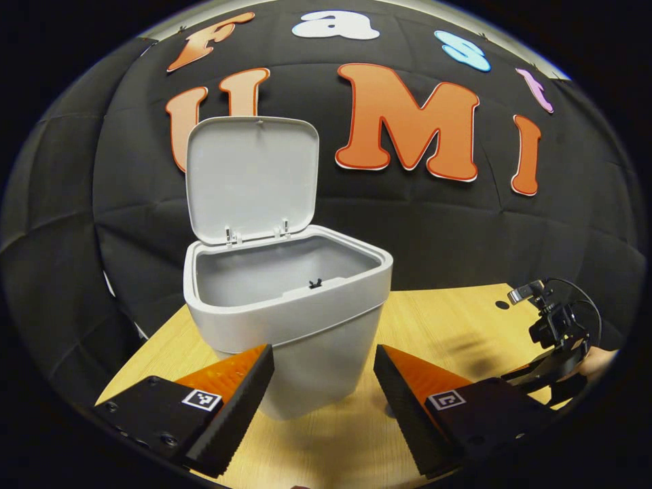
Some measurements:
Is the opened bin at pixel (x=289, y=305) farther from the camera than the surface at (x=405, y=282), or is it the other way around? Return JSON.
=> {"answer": "surface at (x=405, y=282)"}
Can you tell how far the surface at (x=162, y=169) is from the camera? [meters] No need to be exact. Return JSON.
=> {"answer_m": 0.46}
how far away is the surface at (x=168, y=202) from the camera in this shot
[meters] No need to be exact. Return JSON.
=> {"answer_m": 0.49}
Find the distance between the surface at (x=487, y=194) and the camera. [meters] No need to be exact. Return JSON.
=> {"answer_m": 0.48}
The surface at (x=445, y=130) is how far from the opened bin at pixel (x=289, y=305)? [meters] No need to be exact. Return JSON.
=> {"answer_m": 0.56}
